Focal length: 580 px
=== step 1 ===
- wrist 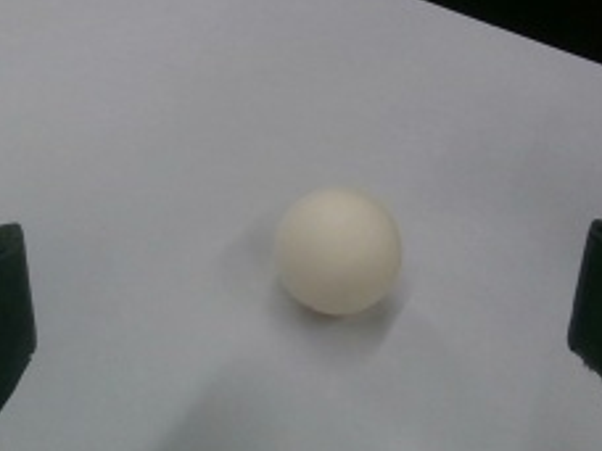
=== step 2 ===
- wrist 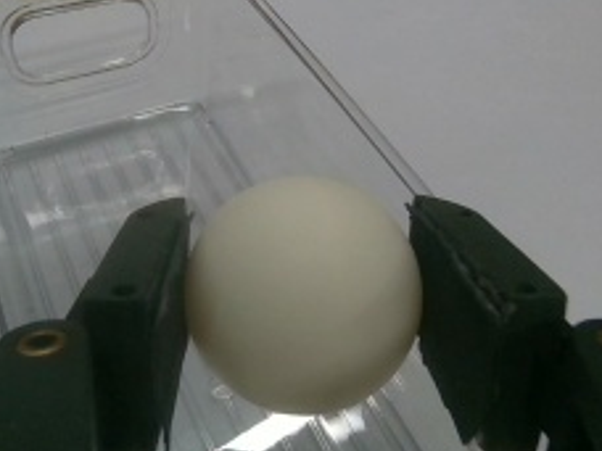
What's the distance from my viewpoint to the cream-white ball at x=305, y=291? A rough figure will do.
roughly 87 millimeters
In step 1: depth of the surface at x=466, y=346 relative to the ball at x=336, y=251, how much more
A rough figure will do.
roughly 28 millimeters
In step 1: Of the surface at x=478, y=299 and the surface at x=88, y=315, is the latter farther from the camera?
no
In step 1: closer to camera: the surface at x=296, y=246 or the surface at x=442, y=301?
the surface at x=296, y=246
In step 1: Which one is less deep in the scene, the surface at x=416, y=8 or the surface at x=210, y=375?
the surface at x=210, y=375
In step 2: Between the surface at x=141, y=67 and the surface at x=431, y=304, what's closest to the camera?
the surface at x=431, y=304
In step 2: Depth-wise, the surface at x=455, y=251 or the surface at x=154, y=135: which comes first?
the surface at x=455, y=251
